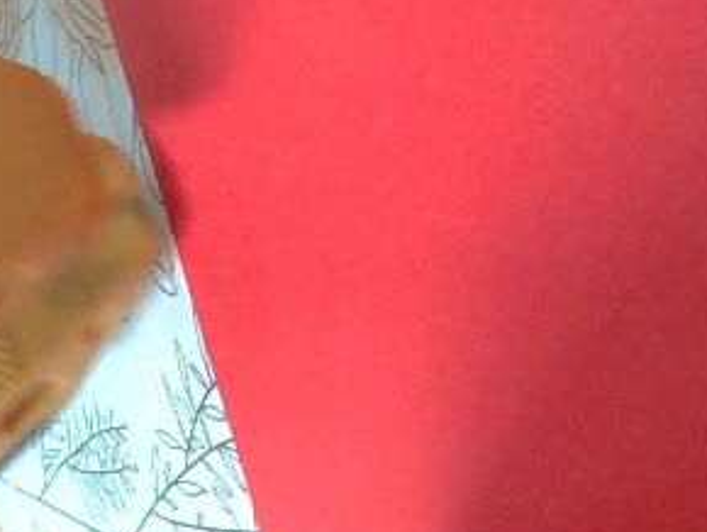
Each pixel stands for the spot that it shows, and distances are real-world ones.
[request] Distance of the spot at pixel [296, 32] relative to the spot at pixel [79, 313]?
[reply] From the spot at pixel [79, 313] to the spot at pixel [296, 32] it is 0.042 metres.
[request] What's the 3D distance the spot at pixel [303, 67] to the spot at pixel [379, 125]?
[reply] The spot at pixel [379, 125] lies at a distance from the spot at pixel [303, 67] of about 0.011 metres.
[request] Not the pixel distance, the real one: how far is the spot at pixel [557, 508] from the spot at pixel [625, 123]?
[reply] In the real scene, the spot at pixel [557, 508] and the spot at pixel [625, 123] are separated by 0.032 metres, point to point.
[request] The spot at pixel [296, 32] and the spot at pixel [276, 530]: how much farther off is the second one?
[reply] The front-to-back separation from the spot at pixel [296, 32] back to the spot at pixel [276, 530] is 0.025 metres.
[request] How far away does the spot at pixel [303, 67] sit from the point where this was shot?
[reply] The camera is separated from the spot at pixel [303, 67] by 0.088 metres.
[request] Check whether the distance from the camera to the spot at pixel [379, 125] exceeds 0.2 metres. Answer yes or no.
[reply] No
